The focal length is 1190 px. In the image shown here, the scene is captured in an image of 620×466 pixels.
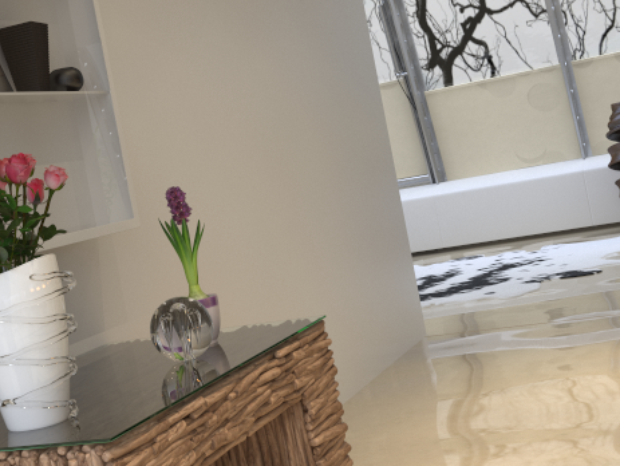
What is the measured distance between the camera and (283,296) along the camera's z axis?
551 cm

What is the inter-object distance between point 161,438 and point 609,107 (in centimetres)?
1070

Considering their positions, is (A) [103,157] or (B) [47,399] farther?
(A) [103,157]

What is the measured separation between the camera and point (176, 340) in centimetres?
316

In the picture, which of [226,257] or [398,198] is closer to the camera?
[226,257]

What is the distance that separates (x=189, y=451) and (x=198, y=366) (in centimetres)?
43

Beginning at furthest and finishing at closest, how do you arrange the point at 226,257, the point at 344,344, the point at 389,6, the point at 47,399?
the point at 389,6 > the point at 344,344 > the point at 226,257 > the point at 47,399

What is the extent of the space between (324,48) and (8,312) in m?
4.40

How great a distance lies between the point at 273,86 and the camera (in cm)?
583

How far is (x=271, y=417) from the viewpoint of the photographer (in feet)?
10.5

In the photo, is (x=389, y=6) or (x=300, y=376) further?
(x=389, y=6)

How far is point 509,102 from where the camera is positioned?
504 inches

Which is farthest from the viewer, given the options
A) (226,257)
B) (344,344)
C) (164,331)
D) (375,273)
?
(375,273)

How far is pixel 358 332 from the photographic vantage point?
21.2 feet

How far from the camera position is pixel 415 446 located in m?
4.98

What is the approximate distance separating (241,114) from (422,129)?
7.70 meters

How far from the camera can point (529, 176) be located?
12.6m

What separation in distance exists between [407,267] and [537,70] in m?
5.63

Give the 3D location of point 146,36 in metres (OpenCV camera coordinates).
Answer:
(-0.64, -0.77, 4.58)

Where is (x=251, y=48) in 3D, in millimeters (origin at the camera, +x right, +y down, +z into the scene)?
(-279, -875, 5616)

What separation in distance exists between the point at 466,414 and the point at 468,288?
4.22 metres

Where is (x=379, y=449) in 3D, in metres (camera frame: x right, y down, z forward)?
(0.28, 0.89, 5.03)

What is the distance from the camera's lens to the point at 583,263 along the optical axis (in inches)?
390
